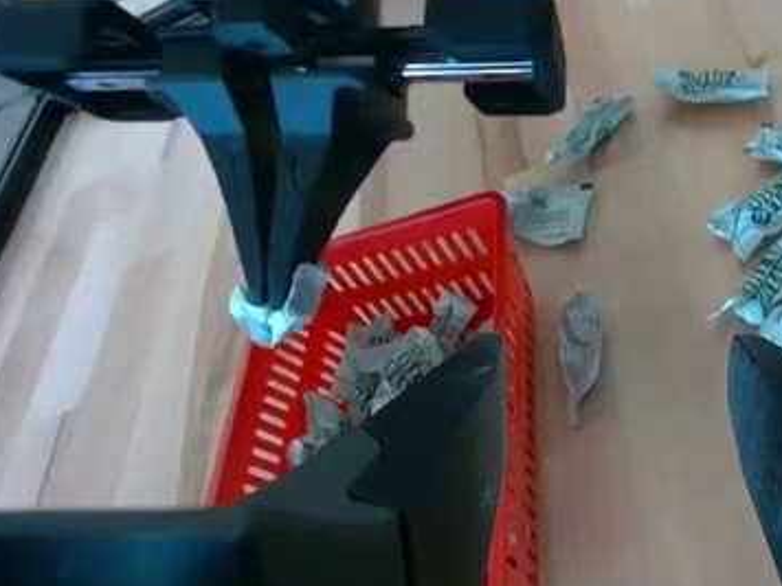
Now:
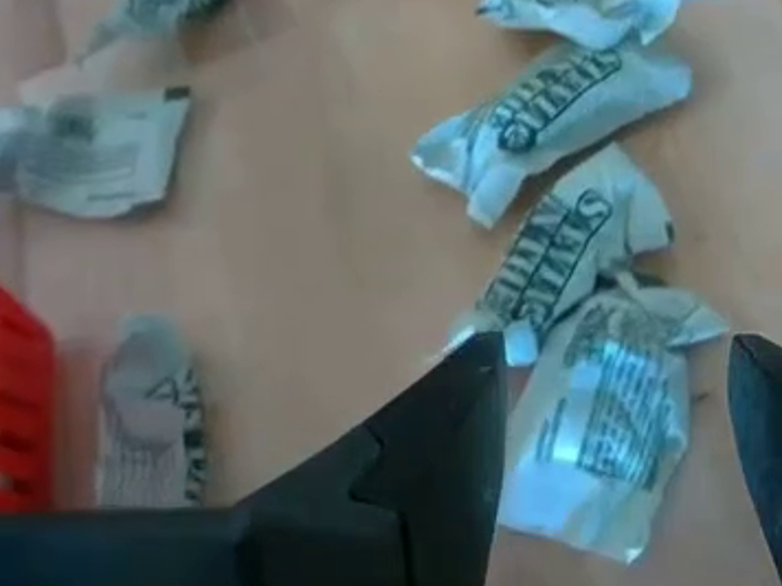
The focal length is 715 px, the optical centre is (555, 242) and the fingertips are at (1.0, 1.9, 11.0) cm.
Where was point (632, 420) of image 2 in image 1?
out of view
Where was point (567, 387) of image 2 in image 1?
[776, 331]
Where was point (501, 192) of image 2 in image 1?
[751, 242]
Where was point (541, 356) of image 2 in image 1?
[765, 319]
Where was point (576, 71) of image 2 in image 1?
out of view
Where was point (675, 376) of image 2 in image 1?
out of view
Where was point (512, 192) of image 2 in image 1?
[756, 243]
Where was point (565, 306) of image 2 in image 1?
[779, 298]
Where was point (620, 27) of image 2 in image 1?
out of view
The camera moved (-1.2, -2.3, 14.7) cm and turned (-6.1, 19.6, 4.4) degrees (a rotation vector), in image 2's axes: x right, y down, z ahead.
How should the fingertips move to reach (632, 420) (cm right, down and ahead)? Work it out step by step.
Match in image 1: out of view, so can't triangulate
Estimated depth ≈ 11.5 cm
Right of the camera = (x − centre x) × depth ÷ focal length = (632 − 555) × 11.5 ÷ 715 = 1.2 cm
Down from the camera = (y − centre y) × depth ÷ focal length = (420 − 242) × 11.5 ÷ 715 = 2.9 cm
Offset = (right, down, depth) − fingertips = (1.2, 2.9, 11.5) − (1.0, 1.9, 11.0) = (0.2, 1.0, 0.5) cm
If I closed now, would that point be between the fingertips? maybe
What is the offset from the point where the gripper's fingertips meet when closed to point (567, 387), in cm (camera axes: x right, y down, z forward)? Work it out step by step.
Match in image 1: (776, 331)
Lens distortion: small
Corrected for the turn = (776, 331) rotated by (6.1, -19.6, -4.4) degrees = (527, 244)
Parallax in y = 244 − 387 = -143 px
Pixels from centre = 244 − 242 = 2 px
Depth = (focal length × move down − pixels from centre × move ahead) ÷ parallax = (715 × (-2.3) − 2 × 14.7) ÷ (-143) = (-1644.5 − 29.4) ÷ (-143) = -1673.9 ÷ (-143) = 11.7 cm
Right of the camera = (x − centre x) × depth ÷ focal length = (567 − 555) × 11.7 ÷ 715 = 0.2 cm
Down from the camera = (y − centre y) × depth ÷ focal length = (387 − 242) × 11.7 ÷ 715 = 2.4 cm
Offset = (right, down, depth) − fingertips = (0.2, 2.4, 11.7) − (1.0, 1.9, 11.0) = (-0.8, 0.5, 0.7) cm
If I closed now, would that point be between the fingertips? maybe
